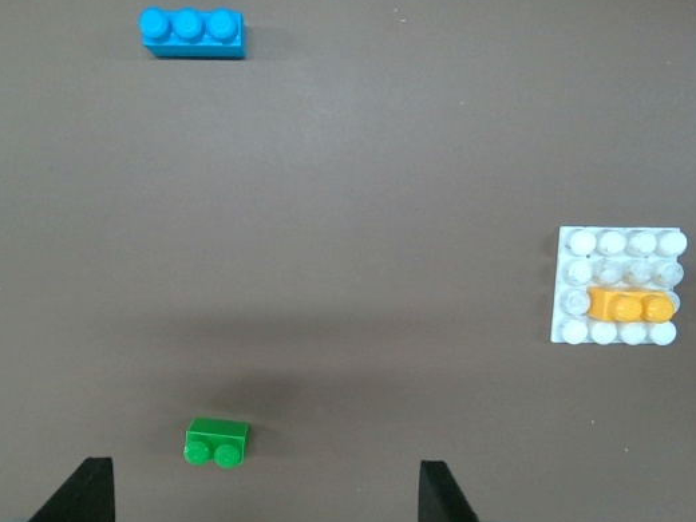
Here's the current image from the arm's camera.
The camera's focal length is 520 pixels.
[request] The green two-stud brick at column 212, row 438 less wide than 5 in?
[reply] yes
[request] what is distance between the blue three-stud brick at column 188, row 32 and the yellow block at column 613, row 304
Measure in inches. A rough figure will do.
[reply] 19 in
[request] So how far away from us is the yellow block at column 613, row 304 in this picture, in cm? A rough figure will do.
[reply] About 52 cm.
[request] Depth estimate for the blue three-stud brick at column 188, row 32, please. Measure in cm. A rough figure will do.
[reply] It's 48 cm away.
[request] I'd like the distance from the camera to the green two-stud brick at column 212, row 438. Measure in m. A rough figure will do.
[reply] It's about 0.54 m away.
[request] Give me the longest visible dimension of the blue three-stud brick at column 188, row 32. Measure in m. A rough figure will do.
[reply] Approximately 0.09 m.
